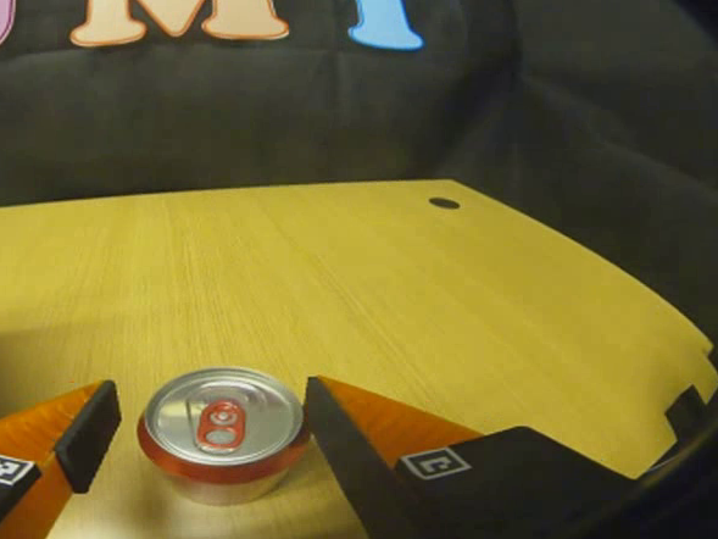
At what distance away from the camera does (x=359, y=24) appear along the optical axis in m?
0.61

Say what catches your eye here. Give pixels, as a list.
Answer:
- pale wooden desktop (284, 285)

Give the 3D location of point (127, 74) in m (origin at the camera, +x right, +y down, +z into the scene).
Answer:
(-0.348, -0.366, 0.465)

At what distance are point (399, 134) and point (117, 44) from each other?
0.61 meters

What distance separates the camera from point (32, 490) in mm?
51

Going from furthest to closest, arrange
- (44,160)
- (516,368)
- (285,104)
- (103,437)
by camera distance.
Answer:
(285,104) > (44,160) > (516,368) > (103,437)

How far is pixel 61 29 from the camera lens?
0.35 metres

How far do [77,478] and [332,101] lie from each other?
0.77m

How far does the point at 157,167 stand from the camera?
1.999ft

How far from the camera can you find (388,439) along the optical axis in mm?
106

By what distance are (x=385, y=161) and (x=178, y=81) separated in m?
0.50

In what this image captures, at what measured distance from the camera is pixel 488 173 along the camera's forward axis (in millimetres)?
861

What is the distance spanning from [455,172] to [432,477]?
90.3 cm

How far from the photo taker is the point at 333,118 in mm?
733

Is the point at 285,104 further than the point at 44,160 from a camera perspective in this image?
Yes

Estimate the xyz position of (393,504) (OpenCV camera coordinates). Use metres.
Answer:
(0.015, 0.065, 0.080)

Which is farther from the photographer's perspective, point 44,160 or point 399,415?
point 44,160

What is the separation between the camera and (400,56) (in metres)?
0.70
